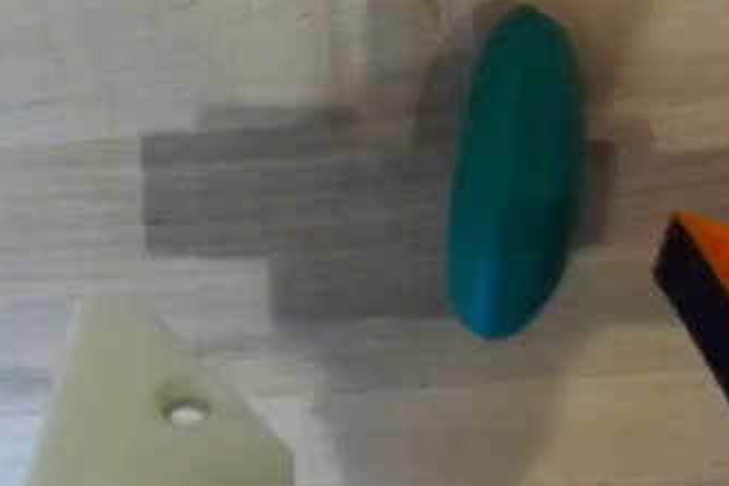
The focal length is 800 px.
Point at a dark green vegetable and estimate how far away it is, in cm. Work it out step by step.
Location: (513, 164)
Endpoints: (501, 336), (537, 9)
Size in the image = √((537 − 501)² + (336 − 9)²) = 329 px
Actual size ≈ 8.4 cm
Distance from the camera = focal length × actual size ÷ size in the image = 800 × 8.4 ÷ 329 = 20.4 cm
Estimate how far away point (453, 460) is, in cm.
27.1
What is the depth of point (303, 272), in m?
0.242
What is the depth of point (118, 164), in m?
0.227
